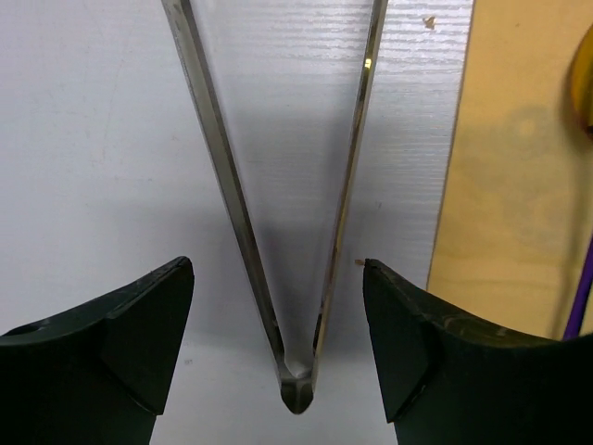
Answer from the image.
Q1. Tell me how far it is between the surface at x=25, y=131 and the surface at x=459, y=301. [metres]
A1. 0.234 meters

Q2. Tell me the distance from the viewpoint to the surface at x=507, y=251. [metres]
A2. 0.163 meters

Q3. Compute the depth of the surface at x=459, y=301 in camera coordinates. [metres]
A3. 0.175 meters

